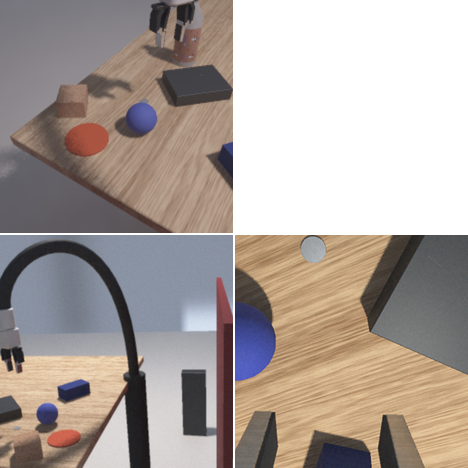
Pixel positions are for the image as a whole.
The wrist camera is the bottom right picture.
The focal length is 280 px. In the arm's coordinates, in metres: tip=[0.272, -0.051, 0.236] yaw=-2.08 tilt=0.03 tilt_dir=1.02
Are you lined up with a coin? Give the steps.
Coin: at (313, 249)
Where the gripper would land: (339, 297)
Gap right in the image: about -0.022 m
Gap up in the image: about 0.040 m
Image right, in the arm's axes = (cos(yaw), sin(yaw)) = (cos(-2.08), sin(-2.08)) = (-0.487, -0.873)
Image up, in the arm's axes = (-sin(yaw), cos(yaw)) = (0.873, -0.487)
Move = gap right * image right + gap up * image up = -0.022 * (-0.487, -0.873) + 0.040 * (0.873, -0.487) = (0.046, 0.000) m
Target = tip + move = (0.272, -0.051) + (0.046, 0.000) = (0.318, -0.051) m
Length of the move = sqrt(0.046^2 + 0.000^2) = 0.046 m
Lined up (within 0.02 m)? 0.046 >= 0.02, so no
